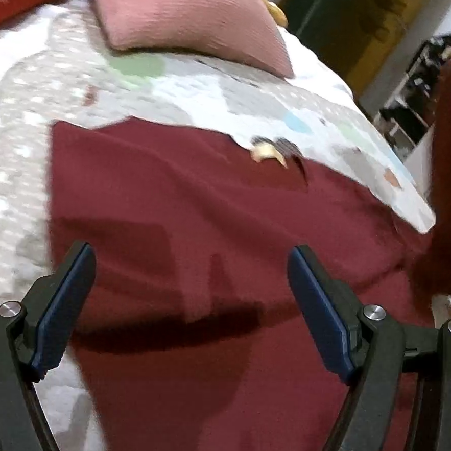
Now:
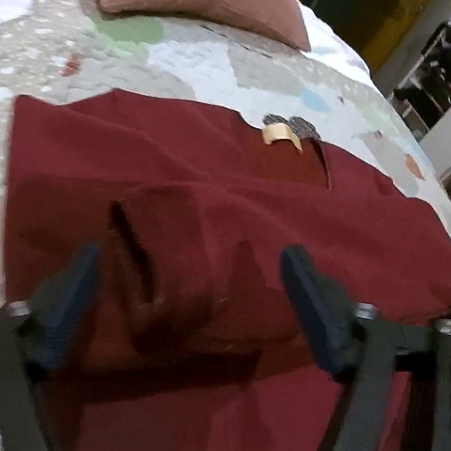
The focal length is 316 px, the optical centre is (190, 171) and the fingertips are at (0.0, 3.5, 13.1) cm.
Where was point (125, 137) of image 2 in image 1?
[143, 154]
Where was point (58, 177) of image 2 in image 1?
[94, 184]
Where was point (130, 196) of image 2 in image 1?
[148, 203]
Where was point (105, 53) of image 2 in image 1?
[116, 86]
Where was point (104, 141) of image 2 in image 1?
[127, 157]
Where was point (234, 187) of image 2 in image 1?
[231, 197]
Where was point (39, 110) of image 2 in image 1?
[71, 133]
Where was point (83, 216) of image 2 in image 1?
[112, 218]
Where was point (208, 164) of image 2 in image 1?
[209, 178]
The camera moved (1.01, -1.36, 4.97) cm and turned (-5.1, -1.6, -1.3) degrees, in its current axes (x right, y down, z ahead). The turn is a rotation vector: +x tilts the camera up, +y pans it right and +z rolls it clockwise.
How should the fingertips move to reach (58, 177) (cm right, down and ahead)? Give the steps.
Same point in image 1: (94, 184)
Lens distortion: too large to triangulate
Estimated depth ≈ 14.6 cm
Right of the camera ≈ -6.5 cm
Down from the camera ≈ 0.3 cm
Offset = (right, down, depth) - fingertips = (-6.5, 0.3, 14.6) - (0.0, 3.5, 13.1) = (-6.5, -3.2, 1.5) cm
Is that point where the fingertips would close? no
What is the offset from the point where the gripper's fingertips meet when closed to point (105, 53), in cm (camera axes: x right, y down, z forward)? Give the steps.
Same point in image 1: (116, 86)
Lens distortion: too large to triangulate
Estimated depth ≈ 27.2 cm
Right of the camera ≈ -7.9 cm
Down from the camera ≈ -11.0 cm
Offset = (right, down, depth) - fingertips = (-7.9, -11.0, 27.2) - (0.0, 3.5, 13.1) = (-7.9, -14.5, 14.1) cm
Is that point where the fingertips would close? no
